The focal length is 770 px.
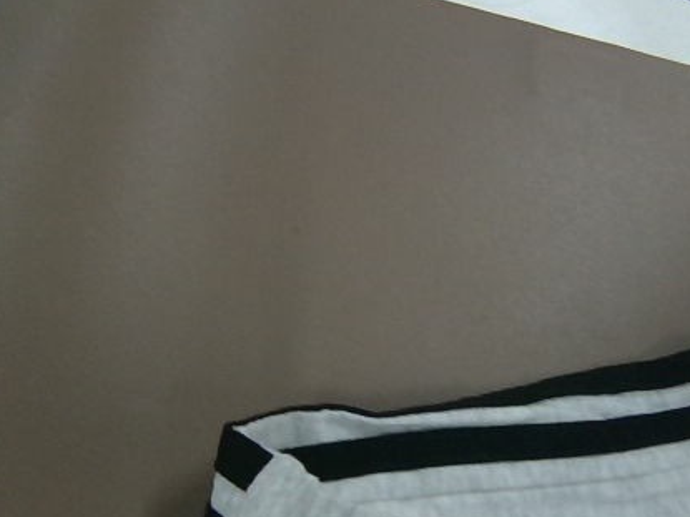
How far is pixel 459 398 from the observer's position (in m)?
0.25

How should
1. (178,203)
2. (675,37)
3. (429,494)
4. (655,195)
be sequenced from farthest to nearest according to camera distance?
(675,37), (655,195), (178,203), (429,494)

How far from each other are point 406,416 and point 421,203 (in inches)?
3.12

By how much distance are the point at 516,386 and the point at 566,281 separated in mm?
46

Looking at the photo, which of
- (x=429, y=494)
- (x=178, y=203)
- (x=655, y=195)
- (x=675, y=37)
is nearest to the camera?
(x=429, y=494)

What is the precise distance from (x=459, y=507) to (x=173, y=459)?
0.09 meters

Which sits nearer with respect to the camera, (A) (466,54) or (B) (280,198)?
(B) (280,198)

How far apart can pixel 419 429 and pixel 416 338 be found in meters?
0.03

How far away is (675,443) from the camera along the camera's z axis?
0.25 m

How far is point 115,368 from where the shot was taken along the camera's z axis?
236 mm

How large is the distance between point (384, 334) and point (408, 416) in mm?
29

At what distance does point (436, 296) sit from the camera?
0.26 metres

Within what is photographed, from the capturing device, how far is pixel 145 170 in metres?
0.27

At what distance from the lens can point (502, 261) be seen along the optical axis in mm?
273

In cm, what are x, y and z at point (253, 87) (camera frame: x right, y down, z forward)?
(-3.2, -6.1, 28.6)

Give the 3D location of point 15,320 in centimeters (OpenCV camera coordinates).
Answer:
(-9.7, 1.9, 23.7)

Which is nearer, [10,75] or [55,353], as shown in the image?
[55,353]

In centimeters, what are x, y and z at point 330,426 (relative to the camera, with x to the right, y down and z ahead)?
(-0.5, 5.1, 23.4)

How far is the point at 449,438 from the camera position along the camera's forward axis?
237mm

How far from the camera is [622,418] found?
251mm

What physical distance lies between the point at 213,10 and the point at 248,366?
0.449 ft

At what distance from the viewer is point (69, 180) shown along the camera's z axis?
259 millimetres

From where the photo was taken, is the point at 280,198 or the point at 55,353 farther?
the point at 280,198
